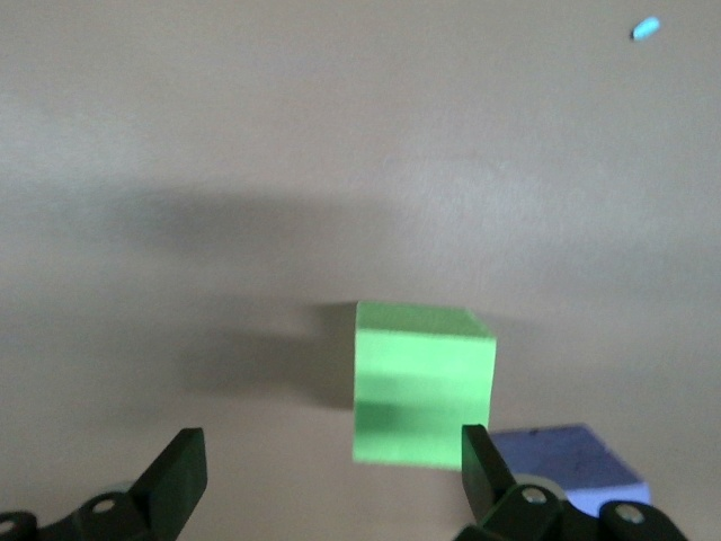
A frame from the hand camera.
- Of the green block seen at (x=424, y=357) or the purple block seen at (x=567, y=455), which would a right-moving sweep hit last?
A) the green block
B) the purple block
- B
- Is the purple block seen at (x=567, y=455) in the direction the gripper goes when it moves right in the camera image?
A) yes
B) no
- A
